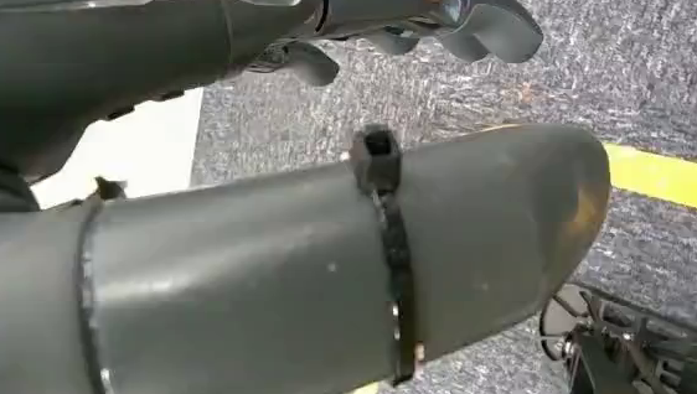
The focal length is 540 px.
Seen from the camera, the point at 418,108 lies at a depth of 76.7 cm.
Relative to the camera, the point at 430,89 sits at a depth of 75.2 cm.
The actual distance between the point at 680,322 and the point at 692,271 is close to 5.3 cm.
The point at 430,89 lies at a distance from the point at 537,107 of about 16.6 cm.
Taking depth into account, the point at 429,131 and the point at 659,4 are 32.3 cm apart.
